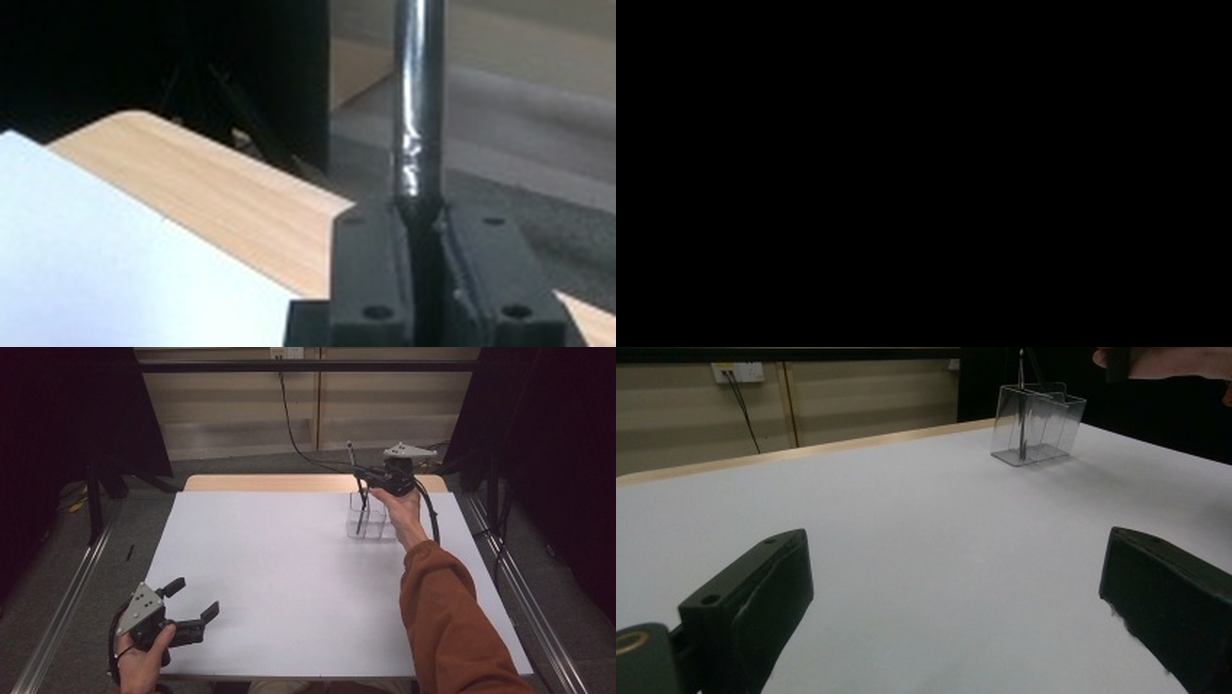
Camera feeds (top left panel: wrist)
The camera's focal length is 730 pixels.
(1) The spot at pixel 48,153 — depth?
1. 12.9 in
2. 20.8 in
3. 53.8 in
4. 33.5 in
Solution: 2
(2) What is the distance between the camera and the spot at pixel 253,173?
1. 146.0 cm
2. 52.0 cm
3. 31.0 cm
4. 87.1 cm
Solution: 2
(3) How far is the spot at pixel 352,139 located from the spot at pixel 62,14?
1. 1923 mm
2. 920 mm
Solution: 2
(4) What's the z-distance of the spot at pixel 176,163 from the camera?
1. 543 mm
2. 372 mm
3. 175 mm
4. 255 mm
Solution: 1
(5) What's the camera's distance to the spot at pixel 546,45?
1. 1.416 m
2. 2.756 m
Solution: 1
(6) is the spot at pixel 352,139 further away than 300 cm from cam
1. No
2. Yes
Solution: 1
